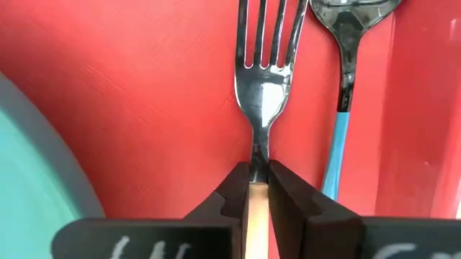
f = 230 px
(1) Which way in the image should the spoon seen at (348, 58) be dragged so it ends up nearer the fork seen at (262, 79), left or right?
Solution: left
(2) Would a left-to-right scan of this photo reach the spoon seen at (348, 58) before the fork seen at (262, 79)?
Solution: no
